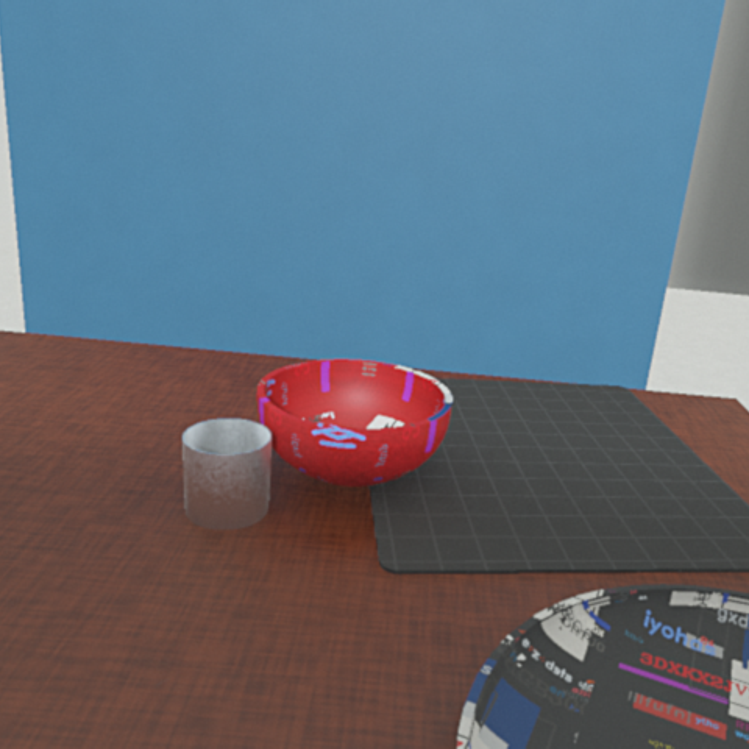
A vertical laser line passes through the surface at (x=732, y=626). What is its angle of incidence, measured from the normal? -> roughly 25 deg
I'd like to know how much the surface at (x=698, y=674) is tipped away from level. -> roughly 0 deg
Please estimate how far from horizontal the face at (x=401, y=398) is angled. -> roughly 73 deg
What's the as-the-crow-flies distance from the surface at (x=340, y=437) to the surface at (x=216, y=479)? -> roughly 70 mm
